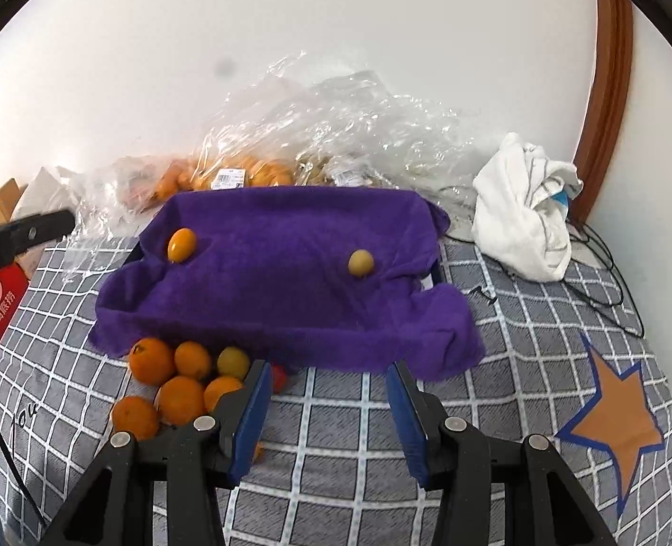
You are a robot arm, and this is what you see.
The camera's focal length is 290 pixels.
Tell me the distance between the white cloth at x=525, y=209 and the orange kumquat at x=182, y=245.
379 millimeters.
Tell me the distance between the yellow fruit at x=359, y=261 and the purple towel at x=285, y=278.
74 millimeters.
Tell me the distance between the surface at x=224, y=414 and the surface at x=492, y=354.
223 millimeters.
